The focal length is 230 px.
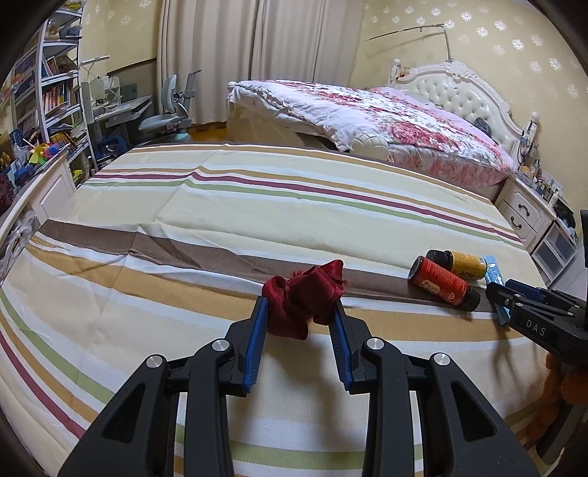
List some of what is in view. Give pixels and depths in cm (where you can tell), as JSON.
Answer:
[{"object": "bookshelf", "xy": [55, 91]}, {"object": "striped bedsheet", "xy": [228, 205], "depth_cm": 22.4}, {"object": "floral quilt", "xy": [386, 121], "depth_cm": 58.0}]

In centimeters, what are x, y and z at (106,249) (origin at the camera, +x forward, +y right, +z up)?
(16.1, -18.5, -0.3)

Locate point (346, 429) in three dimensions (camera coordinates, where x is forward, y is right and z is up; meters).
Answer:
(0.094, 0.028, -0.103)

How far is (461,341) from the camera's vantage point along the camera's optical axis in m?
0.13

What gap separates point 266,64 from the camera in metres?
1.98

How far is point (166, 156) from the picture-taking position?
31.6cm

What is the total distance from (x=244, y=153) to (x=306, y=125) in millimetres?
398

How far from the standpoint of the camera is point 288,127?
74.0 centimetres

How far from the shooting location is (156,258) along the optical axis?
0.16 m

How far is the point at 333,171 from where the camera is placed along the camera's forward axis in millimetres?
304

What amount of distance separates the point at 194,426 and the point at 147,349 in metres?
0.10

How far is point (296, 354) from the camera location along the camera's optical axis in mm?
126

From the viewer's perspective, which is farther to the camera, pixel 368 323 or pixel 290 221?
pixel 290 221

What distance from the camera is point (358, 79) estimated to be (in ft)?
8.23

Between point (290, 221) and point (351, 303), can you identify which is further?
point (290, 221)

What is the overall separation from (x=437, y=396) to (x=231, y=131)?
2.18 meters

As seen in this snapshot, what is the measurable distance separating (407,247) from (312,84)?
1.86 metres

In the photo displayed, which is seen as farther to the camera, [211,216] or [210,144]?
[210,144]
